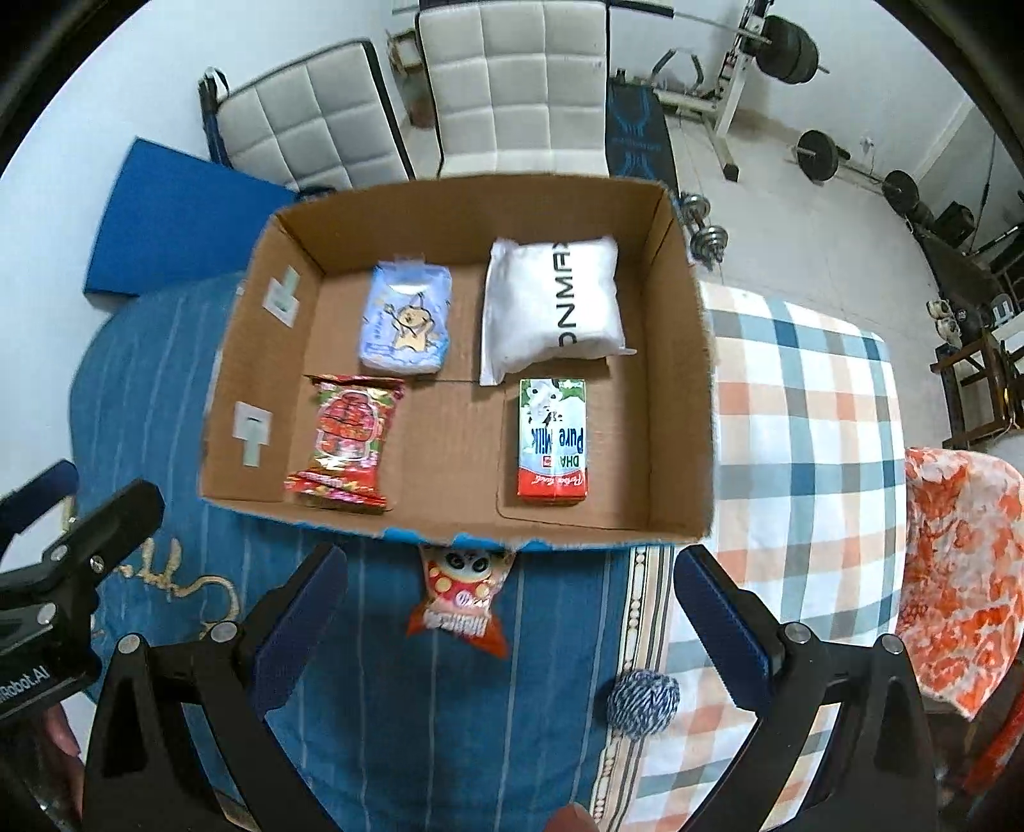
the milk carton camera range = 0.274 meters.
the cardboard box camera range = 0.245 meters.
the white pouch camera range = 0.267 meters.
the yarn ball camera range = 0.222 meters.
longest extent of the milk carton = 0.088 meters.
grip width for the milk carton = 0.047 meters.
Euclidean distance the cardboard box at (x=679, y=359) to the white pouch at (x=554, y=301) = 0.096 meters.
